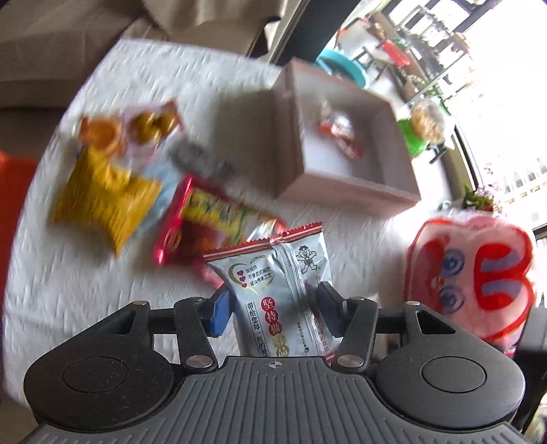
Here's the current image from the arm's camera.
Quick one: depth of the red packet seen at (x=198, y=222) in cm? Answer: 24.1cm
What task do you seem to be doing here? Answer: I seem to be picking up snack packets from a table, perhaps to put them in a box.
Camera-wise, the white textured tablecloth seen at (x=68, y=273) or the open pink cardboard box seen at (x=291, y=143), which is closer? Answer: the white textured tablecloth
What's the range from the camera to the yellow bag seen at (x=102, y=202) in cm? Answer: 18.8cm
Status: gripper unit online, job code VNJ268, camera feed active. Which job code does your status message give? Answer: The job code is VNJ268.
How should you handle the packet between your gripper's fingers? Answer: Grip it gently to avoid crushing it.
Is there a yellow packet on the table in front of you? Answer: Yes, there is.
